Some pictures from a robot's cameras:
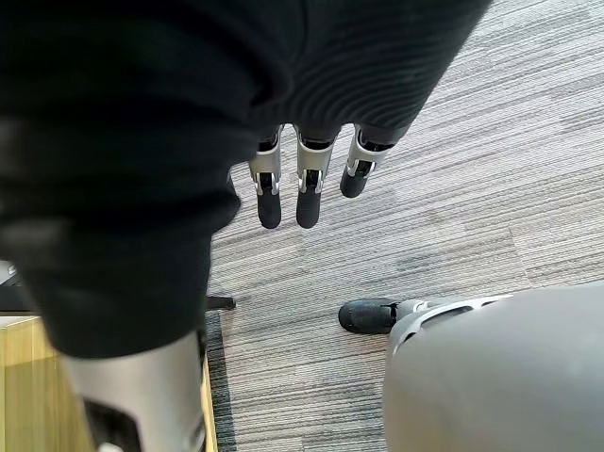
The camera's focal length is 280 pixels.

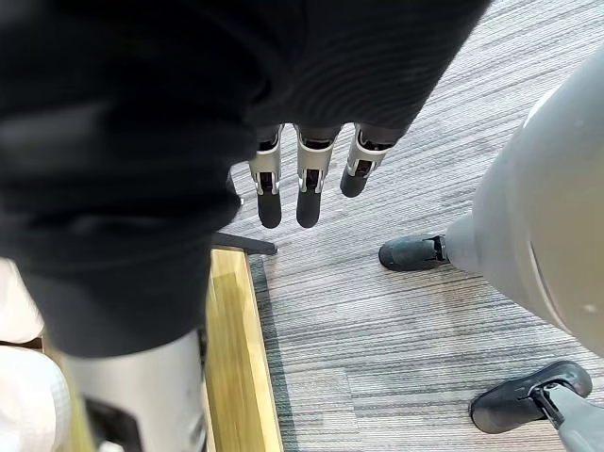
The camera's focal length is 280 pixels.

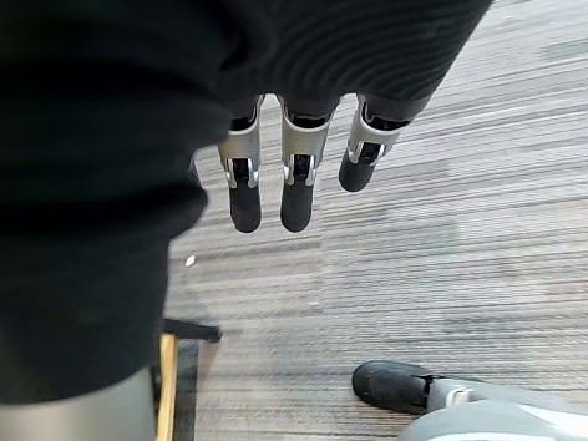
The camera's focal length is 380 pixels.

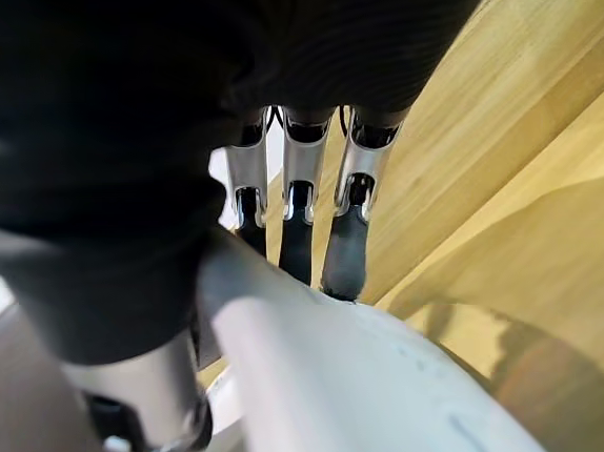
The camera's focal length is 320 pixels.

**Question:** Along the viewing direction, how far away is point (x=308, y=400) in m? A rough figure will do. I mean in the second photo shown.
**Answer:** About 0.59 m

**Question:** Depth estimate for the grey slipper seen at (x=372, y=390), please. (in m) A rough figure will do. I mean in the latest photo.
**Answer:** About 0.05 m

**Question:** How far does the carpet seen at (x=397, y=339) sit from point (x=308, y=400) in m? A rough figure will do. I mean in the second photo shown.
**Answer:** About 0.23 m

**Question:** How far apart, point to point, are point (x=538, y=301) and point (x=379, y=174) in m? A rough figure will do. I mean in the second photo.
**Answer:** About 0.46 m

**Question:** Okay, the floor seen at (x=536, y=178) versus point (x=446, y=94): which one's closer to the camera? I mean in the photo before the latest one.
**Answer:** The floor seen at (x=536, y=178)

